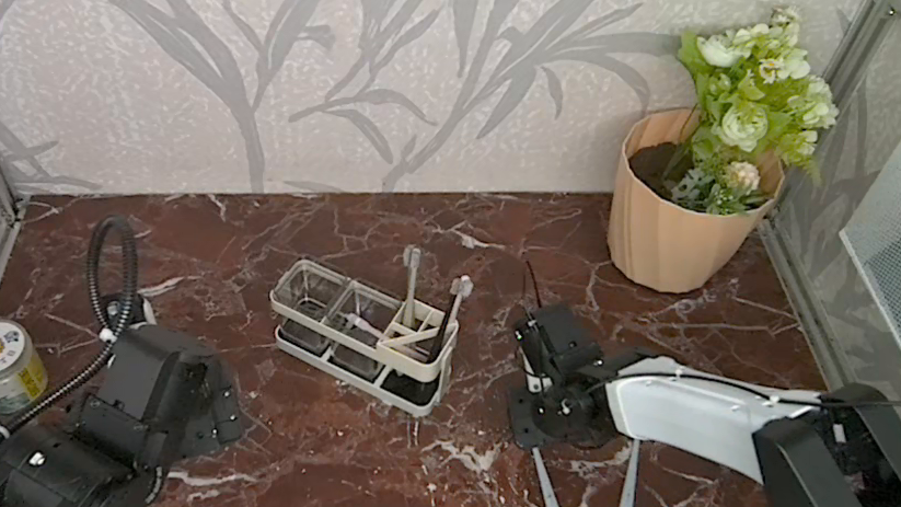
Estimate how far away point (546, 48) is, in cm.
108.6
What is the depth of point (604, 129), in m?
1.182
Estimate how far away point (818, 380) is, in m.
1.035
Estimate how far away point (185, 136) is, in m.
1.186
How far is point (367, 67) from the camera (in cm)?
110.6
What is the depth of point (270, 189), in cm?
126.0
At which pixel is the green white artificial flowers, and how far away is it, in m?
(763, 115), 0.934 m
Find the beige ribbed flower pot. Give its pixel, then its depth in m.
(659, 240), 1.025 m
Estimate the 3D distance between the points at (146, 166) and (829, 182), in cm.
100.0
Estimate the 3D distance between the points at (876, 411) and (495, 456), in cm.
49.0
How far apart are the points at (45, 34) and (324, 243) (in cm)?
46.9
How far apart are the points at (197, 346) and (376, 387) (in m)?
0.459
